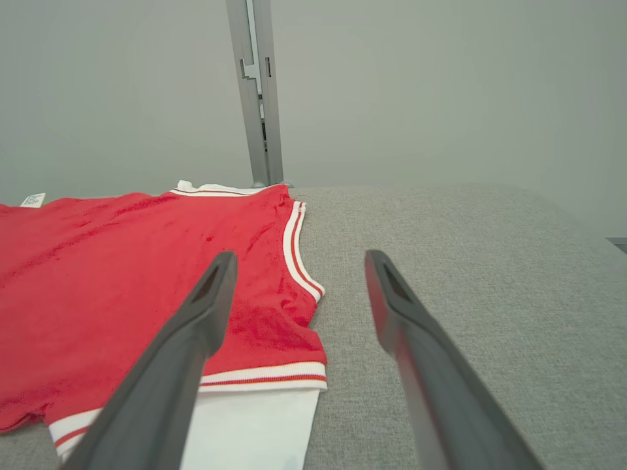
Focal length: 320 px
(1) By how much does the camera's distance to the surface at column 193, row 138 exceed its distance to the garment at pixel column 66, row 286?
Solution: 16.7 inches
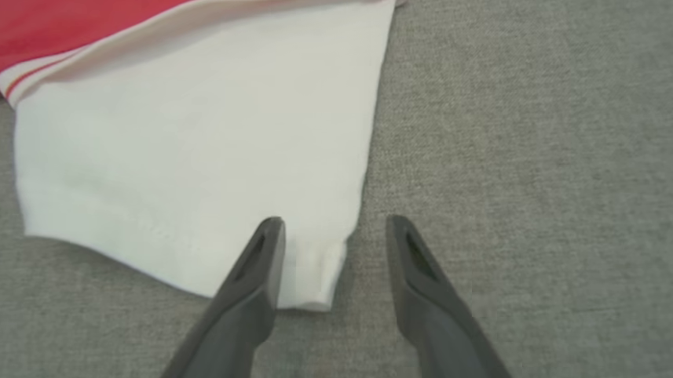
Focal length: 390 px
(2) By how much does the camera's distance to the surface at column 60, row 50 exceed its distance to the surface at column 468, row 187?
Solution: 1.4 inches
